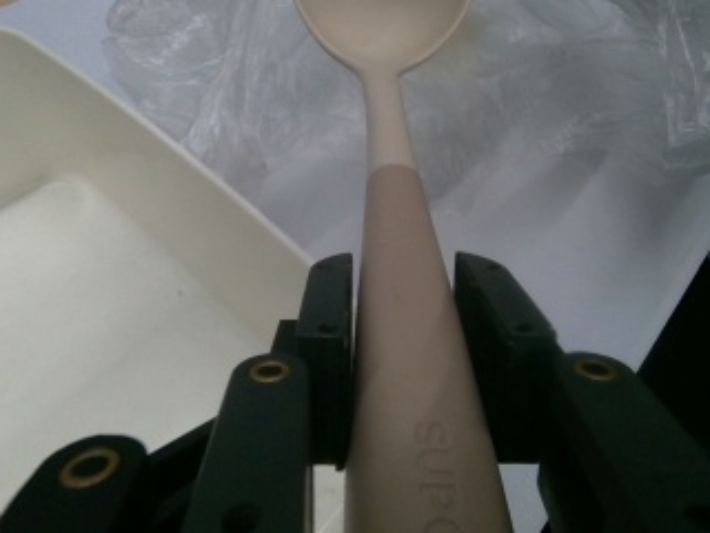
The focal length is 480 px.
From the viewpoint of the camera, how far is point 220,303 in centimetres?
24.5

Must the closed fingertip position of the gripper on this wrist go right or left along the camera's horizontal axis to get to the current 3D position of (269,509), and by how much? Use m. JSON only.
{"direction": "left", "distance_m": 0.018}

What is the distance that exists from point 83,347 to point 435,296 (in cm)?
21.5

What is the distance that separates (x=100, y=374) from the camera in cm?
22.8

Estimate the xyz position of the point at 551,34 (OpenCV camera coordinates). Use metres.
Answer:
(0.163, -0.193, 0.398)

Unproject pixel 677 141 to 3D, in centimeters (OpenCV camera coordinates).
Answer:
(23.1, -9.0, 34.1)

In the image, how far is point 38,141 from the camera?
25.7 cm

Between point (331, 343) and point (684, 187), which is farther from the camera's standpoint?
point (684, 187)

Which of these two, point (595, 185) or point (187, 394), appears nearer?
point (187, 394)

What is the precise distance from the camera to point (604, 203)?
0.305 metres

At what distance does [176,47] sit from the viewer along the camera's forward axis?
35.8cm

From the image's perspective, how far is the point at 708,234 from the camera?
0.974ft

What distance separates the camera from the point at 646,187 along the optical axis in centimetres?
31.5

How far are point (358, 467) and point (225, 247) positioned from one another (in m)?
0.154

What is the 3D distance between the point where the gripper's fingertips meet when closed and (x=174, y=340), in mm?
162

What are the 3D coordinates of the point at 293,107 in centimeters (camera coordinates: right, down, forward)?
(-4.2, -11.0, 33.3)

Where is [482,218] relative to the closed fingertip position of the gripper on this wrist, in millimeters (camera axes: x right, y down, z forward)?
(68, -36, 180)

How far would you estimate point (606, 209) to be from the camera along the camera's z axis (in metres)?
0.303

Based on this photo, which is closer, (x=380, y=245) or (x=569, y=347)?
(x=380, y=245)

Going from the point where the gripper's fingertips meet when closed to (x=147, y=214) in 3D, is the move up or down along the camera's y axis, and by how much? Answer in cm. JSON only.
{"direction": "up", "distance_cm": 3.4}

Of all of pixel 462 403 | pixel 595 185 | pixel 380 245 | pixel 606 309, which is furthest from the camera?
pixel 595 185

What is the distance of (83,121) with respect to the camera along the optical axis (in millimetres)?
226

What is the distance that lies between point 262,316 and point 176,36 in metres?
0.264

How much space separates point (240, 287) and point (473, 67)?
263 mm

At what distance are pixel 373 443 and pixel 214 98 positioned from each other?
0.320 m

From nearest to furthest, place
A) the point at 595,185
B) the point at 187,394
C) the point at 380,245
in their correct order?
the point at 380,245 → the point at 187,394 → the point at 595,185
